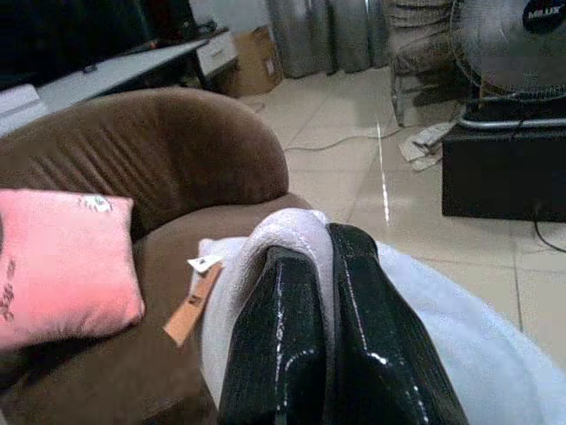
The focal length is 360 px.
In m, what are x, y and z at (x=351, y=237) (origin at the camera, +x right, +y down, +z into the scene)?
(0.015, 0.006, 0.084)

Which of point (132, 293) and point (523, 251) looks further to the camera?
point (523, 251)

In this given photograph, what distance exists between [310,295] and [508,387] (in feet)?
0.198

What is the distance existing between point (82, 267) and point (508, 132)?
3.638 feet

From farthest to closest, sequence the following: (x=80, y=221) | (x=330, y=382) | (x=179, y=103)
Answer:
(x=179, y=103) → (x=80, y=221) → (x=330, y=382)

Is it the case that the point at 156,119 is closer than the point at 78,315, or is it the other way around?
the point at 78,315

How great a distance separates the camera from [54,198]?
800 millimetres

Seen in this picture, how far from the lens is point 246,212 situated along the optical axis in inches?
36.50

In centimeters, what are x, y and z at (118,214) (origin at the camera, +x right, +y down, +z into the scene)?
(-38.5, 0.3, 82.7)

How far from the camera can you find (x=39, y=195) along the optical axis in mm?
801

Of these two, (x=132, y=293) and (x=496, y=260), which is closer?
(x=132, y=293)

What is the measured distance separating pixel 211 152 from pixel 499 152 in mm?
810

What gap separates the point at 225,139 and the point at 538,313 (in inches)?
34.77

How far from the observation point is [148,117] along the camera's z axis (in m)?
0.950

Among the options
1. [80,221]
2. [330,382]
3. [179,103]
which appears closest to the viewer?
[330,382]

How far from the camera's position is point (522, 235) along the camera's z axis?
1.083m

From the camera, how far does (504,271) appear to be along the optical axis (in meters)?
0.999

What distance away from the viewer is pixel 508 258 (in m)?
1.031

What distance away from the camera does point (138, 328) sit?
0.679 metres

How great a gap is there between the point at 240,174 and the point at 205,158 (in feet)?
0.345

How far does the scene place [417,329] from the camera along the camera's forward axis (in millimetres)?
64

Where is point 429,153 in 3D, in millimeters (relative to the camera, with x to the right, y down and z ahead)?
(609, -254, 1530)

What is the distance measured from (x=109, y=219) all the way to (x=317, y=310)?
833 mm
